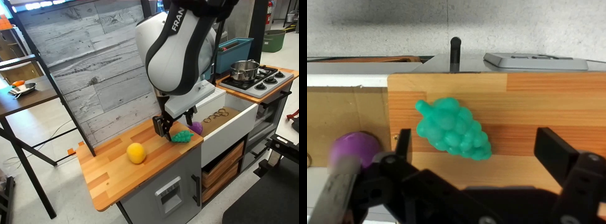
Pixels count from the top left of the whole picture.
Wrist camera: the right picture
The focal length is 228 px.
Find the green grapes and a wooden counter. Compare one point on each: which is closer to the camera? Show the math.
Green grapes: at (457, 130), depth ~ 18.0 cm
Wooden counter: at (546, 102), depth ~ 20.2 cm
Compare the depths: 18.0 < 20.2
Closer to the camera: green grapes
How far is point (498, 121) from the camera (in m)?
0.211
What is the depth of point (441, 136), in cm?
18.2
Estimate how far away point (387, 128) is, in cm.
32.9
